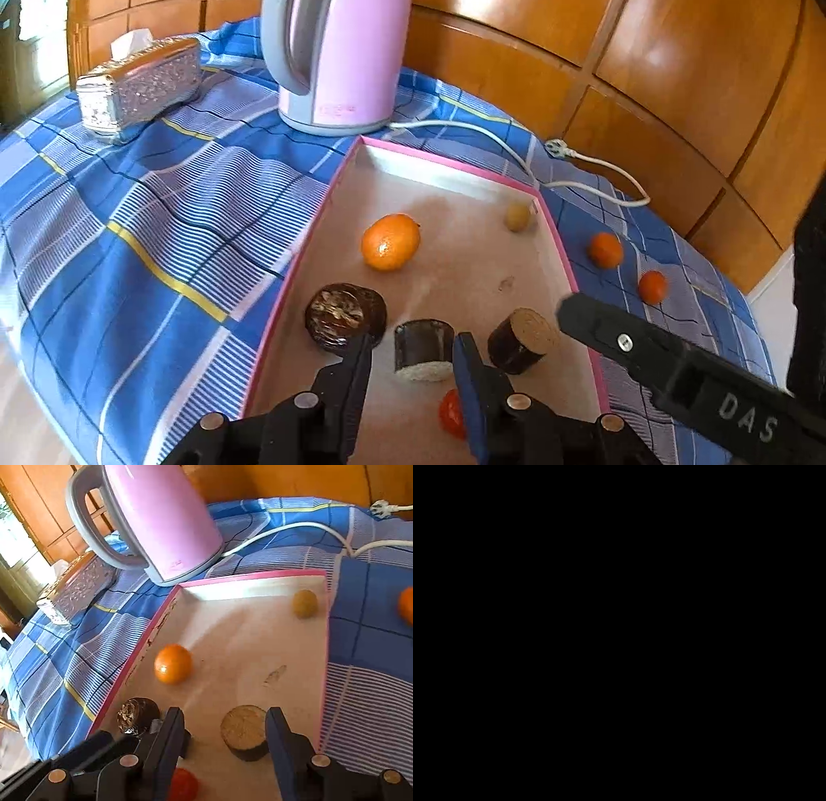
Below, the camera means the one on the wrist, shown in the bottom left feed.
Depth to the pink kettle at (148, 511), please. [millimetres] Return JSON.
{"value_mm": 311}

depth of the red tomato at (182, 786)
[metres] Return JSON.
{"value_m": 0.147}

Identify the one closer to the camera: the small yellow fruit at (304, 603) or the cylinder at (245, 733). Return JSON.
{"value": "cylinder"}

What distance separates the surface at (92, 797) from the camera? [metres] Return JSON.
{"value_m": 0.061}

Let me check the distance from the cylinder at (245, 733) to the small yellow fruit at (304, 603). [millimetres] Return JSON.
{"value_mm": 136}

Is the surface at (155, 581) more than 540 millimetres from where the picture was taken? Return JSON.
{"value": false}

